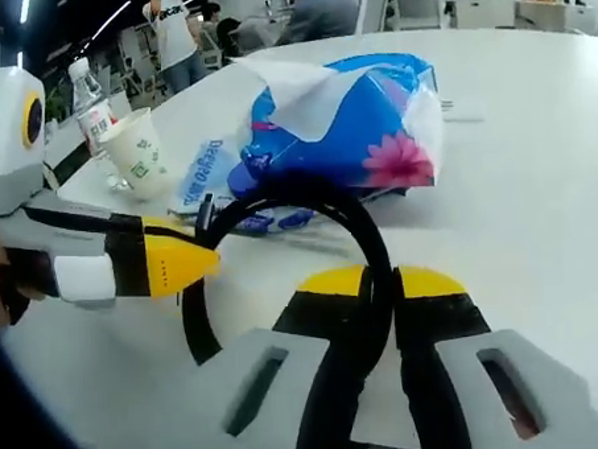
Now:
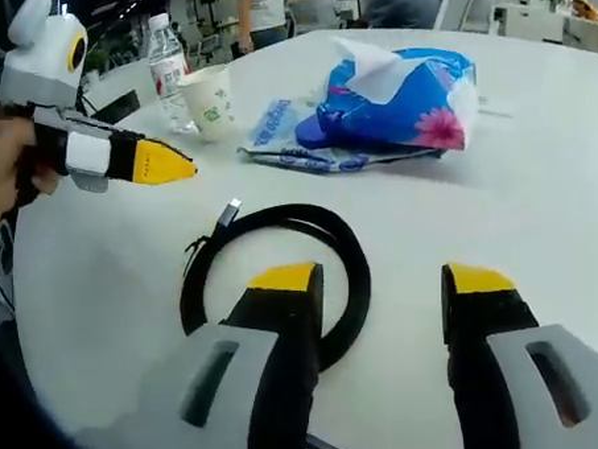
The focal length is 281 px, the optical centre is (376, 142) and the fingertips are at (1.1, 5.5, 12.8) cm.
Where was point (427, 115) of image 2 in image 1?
[377, 147]
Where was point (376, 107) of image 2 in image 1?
[309, 145]
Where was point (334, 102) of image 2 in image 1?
[263, 141]
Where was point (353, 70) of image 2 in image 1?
[273, 101]
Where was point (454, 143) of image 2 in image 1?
[419, 179]
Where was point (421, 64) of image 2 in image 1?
[362, 77]
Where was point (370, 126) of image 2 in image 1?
[307, 168]
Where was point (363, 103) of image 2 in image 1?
[293, 141]
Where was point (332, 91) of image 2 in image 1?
[257, 128]
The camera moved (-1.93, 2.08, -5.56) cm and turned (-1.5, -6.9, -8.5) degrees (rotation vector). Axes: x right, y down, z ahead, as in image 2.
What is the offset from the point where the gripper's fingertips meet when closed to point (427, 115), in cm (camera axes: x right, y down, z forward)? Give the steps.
Same point in image 1: (377, 147)
Lens distortion: small
Corrected for the turn = (377, 147) rotated by (1.5, 6.9, 8.5) degrees = (411, 142)
Parallax in y = 142 - 115 = 27 px
Pixels from centre = 142 - 142 = 0 px
Depth = (focal length * move down - pixels from centre * move ahead) / parallax = (281 * 2.08 - 0 * (-5.56)) / 27 = (584.48 - 0) / 27 = 584.48 / 27 = 21.6 cm
Right of the camera = (x - centre x) * depth / focal length = (427 - 376) * 21.6 / 281 = 3.9 cm
Down from the camera = (y - centre y) * depth / focal length = (115 - 142) * 21.6 / 281 = -2.1 cm
Offset = (right, down, depth) - fingertips = (3.9, -2.1, 21.6) - (1.1, 5.5, 12.8) = (2.8, -7.6, 8.8) cm
Is that point where the fingertips would close? no
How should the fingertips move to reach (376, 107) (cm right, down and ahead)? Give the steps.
Same point in image 1: (309, 145)
Lens distortion: small
Corrected for the turn = (309, 145) rotated by (1.5, 6.9, 8.5) degrees = (345, 130)
Parallax in x = 345 - 376 = -31 px
Pixels from centre = 345 - 376 = -31 px
Depth = (focal length * move right - pixels from centre * move ahead) / parallax = (281 * (-1.93) - (-31) * (-5.56)) / (-31) = (-542.33 - 172.36) / (-31) = -714.69 / (-31) = 23.1 cm
Right of the camera = (x - centre x) * depth / focal length = (376 - 376) * 23.1 / 281 = 0.0 cm
Down from the camera = (y - centre y) * depth / focal length = (107 - 142) * 23.1 / 281 = -2.9 cm
Offset = (right, down, depth) - fingertips = (0.0, -2.9, 23.1) - (1.1, 5.5, 12.8) = (-1.1, -8.4, 10.3) cm
Is that point where the fingertips would close? no
